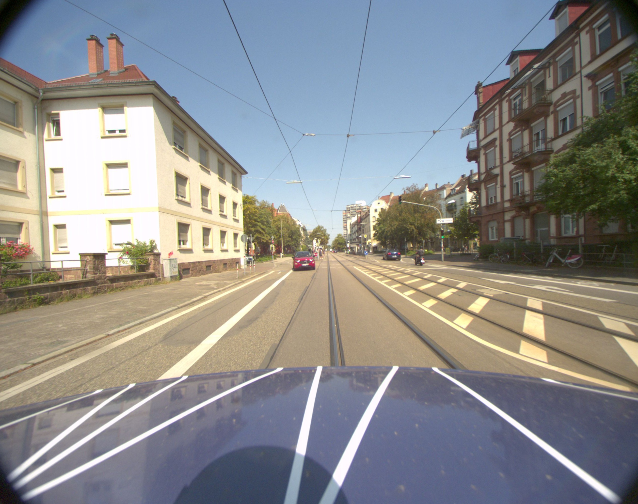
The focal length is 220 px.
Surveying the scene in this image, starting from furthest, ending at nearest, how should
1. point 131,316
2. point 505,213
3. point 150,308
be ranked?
point 505,213 → point 150,308 → point 131,316

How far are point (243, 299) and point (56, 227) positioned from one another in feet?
40.4

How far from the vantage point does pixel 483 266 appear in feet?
56.2

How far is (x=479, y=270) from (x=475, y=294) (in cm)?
876

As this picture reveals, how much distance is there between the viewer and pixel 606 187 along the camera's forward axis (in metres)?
9.02

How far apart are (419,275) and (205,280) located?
1325cm

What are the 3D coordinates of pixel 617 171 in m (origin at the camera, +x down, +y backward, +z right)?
(-3.13, -8.47, 11.23)

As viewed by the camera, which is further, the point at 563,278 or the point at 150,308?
the point at 563,278

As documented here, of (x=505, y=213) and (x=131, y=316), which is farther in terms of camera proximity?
(x=505, y=213)

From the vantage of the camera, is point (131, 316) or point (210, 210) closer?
point (131, 316)

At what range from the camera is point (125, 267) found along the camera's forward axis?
11832 mm

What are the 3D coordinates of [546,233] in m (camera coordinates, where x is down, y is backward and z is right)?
(-1.66, -17.92, 18.11)

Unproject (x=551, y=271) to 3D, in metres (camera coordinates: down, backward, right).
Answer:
(0.92, -12.15, 12.52)

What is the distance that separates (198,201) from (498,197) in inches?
1063

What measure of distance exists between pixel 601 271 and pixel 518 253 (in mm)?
4916

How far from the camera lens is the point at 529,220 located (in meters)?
19.0

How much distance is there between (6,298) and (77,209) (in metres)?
7.99

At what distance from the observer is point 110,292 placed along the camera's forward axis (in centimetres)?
903

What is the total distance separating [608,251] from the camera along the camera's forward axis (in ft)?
35.7

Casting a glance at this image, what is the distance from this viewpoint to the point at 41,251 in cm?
1163

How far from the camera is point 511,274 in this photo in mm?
12080

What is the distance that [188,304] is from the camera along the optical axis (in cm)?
798

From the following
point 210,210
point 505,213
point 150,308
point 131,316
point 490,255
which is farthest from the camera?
point 505,213
